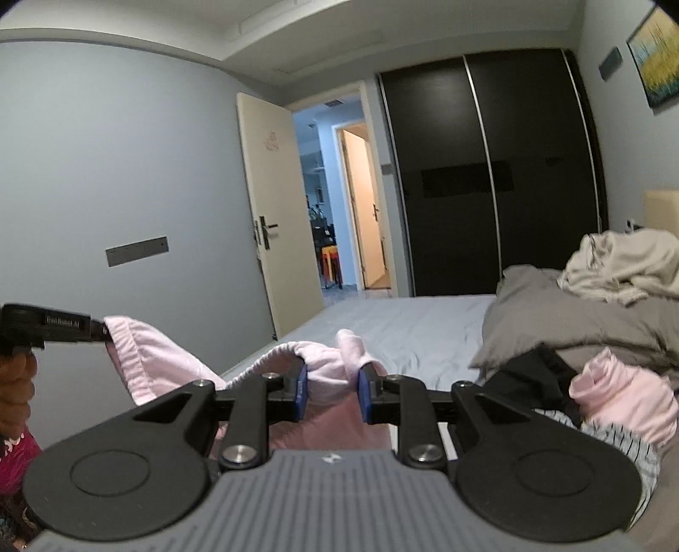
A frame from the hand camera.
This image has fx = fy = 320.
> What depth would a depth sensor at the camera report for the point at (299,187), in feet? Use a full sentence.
Along the camera's viewing axis, the point at (299,187) is 9.4 ft out.
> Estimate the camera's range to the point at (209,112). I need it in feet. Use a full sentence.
From the viewpoint of this photo, the point at (209,112) is 6.5 ft away.
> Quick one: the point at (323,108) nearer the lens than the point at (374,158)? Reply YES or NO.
NO
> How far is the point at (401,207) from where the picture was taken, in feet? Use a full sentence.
The depth of the point at (401,207) is 8.5 ft.
